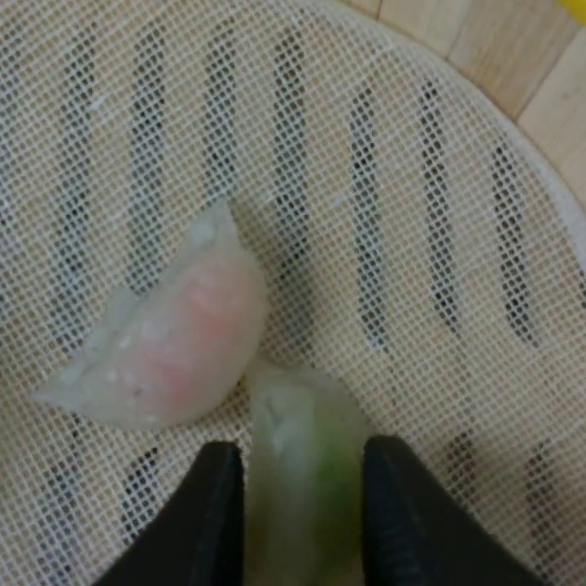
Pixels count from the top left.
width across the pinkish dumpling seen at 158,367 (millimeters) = 39
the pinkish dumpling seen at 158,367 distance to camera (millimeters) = 126
